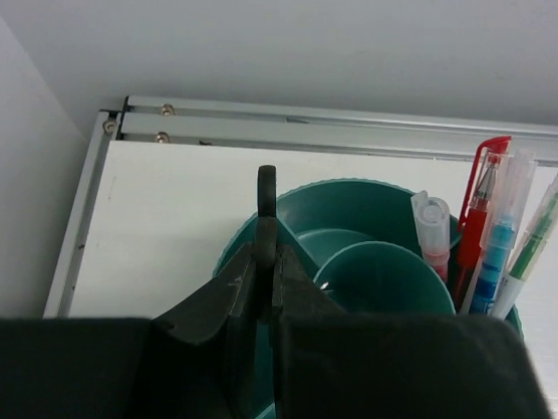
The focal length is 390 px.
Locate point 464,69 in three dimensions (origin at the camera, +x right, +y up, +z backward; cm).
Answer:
(15.8, 11.9, -33.1)

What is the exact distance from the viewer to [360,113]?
36.0 centimetres

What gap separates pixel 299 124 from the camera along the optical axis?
352 mm

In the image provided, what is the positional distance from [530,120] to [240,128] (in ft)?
0.938

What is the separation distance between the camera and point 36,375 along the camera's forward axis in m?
0.032

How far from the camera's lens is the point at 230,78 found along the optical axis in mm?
352

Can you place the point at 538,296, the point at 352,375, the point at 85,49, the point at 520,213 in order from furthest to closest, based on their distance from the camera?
the point at 85,49 > the point at 538,296 > the point at 520,213 > the point at 352,375

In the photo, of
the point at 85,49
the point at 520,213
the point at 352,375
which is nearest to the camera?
the point at 352,375

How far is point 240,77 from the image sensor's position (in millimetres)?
350

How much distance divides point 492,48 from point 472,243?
210 mm

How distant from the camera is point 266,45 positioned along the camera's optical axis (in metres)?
0.318

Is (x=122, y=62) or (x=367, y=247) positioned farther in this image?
(x=122, y=62)

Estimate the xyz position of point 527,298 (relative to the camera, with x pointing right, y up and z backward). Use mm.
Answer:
(179, -64, -279)

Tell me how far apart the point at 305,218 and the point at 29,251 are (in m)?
0.278

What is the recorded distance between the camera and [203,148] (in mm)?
316

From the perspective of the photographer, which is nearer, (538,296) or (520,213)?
(520,213)

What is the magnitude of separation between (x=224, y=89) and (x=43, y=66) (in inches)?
6.36

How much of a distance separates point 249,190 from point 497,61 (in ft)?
0.759

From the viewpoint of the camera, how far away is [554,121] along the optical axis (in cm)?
38.1

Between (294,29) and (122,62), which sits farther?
(122,62)

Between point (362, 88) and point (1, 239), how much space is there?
1.098ft

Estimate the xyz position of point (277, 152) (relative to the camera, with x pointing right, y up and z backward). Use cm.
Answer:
(-0.1, 4.6, -31.8)

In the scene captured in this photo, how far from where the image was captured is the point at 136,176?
0.996 ft
